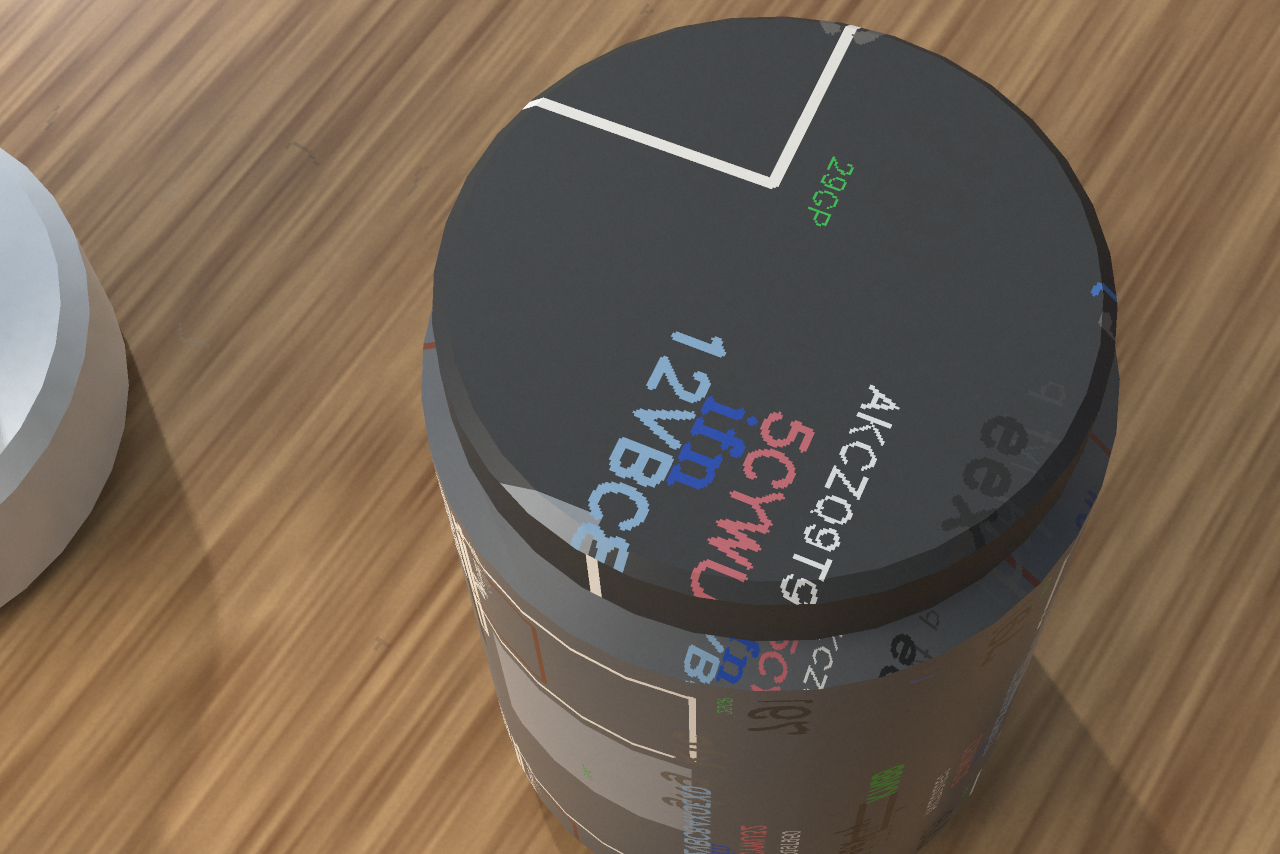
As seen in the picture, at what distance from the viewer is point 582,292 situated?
0.775ft

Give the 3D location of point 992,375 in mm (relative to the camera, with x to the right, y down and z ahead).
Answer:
(41, -6, 229)

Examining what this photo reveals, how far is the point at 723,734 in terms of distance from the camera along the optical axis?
25.0 centimetres

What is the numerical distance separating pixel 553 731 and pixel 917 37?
194mm

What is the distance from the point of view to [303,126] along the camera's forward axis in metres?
0.41

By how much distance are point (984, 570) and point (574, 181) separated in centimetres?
6.8

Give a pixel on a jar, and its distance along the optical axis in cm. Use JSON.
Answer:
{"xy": [767, 431], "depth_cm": 22.7}

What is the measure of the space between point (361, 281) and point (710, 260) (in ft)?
0.55

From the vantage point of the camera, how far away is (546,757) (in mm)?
302

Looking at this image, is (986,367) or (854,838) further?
(854,838)

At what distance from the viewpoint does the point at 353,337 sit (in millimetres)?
385

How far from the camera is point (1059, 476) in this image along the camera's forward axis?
22.6cm

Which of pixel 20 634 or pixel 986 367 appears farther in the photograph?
pixel 20 634

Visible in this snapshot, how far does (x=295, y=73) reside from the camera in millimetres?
415

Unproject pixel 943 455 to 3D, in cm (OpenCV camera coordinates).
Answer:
(3.4, 0.3, 22.5)

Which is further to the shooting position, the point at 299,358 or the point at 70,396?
the point at 299,358

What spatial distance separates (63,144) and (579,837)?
18.3cm

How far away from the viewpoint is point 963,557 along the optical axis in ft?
0.73
